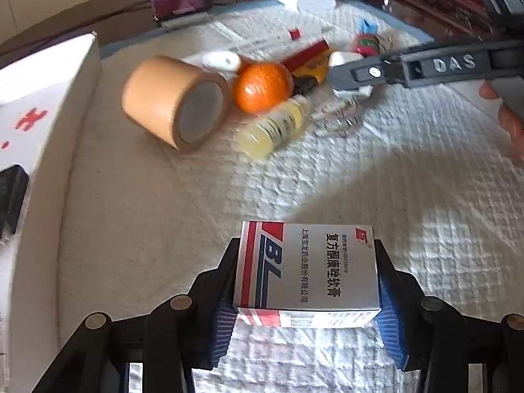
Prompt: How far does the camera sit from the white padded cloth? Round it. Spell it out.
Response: Eighteen centimetres

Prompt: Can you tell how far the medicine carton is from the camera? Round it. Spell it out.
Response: Nine centimetres

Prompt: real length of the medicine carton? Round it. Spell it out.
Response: Five centimetres

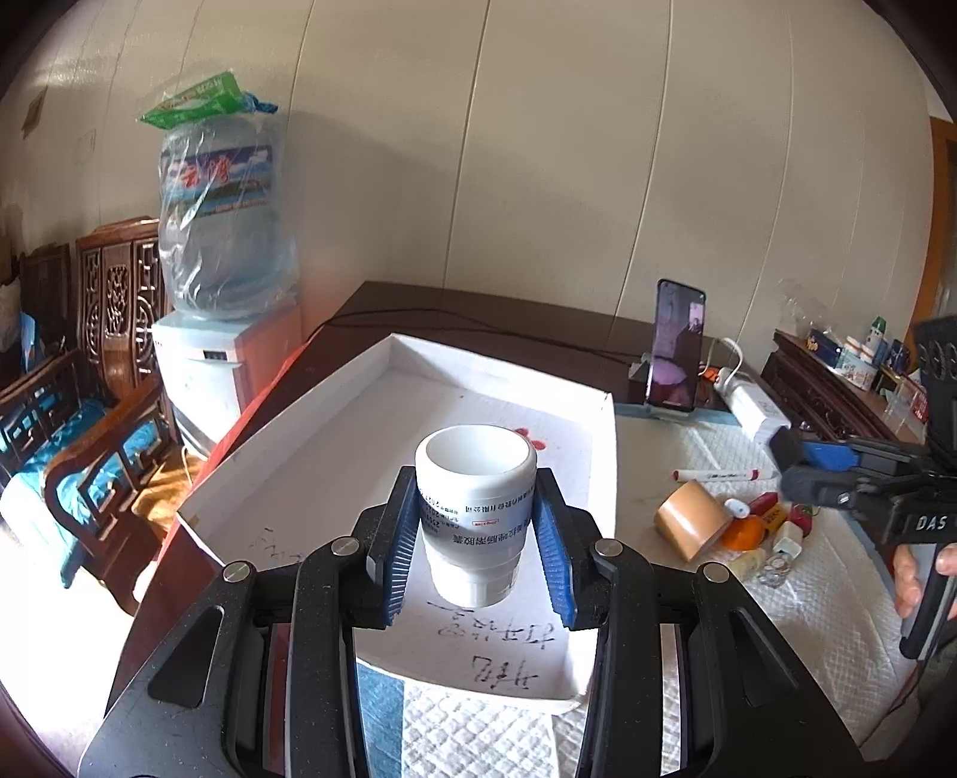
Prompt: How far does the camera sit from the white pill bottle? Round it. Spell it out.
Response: Nine centimetres

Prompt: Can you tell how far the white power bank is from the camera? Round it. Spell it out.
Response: Forty centimetres

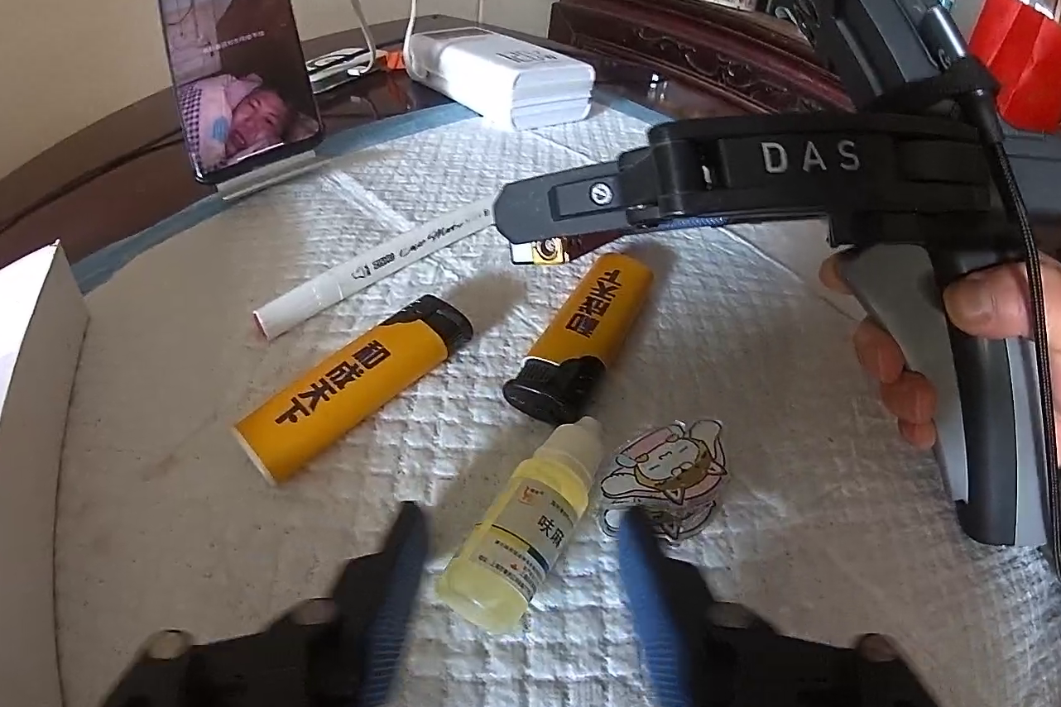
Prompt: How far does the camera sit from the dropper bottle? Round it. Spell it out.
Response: Eleven centimetres

